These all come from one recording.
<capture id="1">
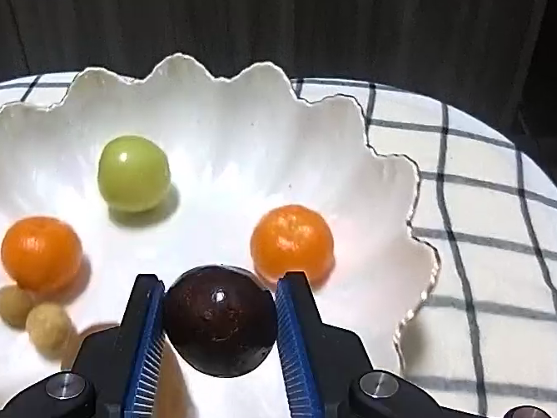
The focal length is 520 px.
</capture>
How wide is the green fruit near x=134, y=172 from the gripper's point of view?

4.5 centimetres

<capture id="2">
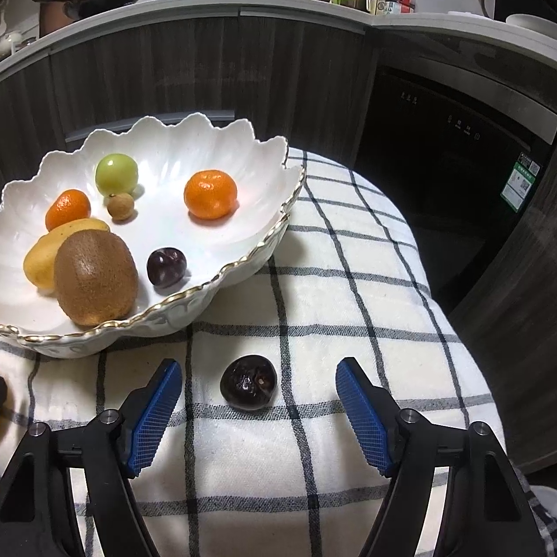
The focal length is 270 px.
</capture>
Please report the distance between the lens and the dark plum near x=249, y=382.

12.8 centimetres

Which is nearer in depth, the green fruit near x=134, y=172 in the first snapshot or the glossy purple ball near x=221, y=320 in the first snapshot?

the glossy purple ball

